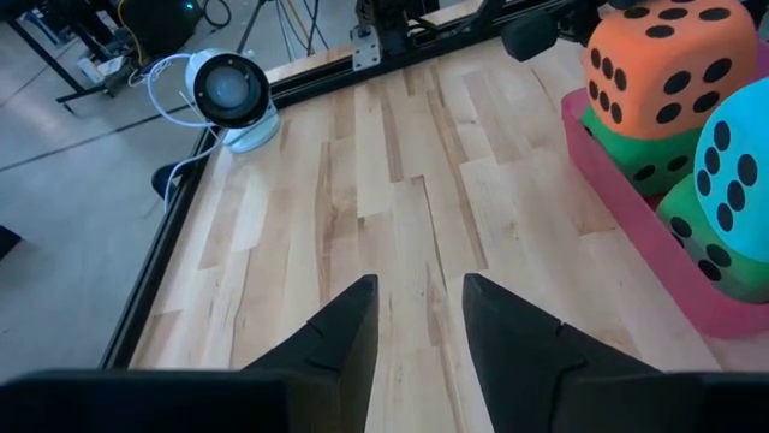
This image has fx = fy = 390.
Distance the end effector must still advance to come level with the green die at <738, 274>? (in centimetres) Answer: The green die at <738, 274>: 11.7 cm.
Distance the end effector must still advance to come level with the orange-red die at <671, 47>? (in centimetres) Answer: The orange-red die at <671, 47>: 18.3 cm.
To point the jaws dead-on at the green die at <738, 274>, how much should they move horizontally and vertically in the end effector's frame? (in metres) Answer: It's 0.206 m to the right and 0.058 m down.
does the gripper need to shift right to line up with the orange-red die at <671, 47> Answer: Yes
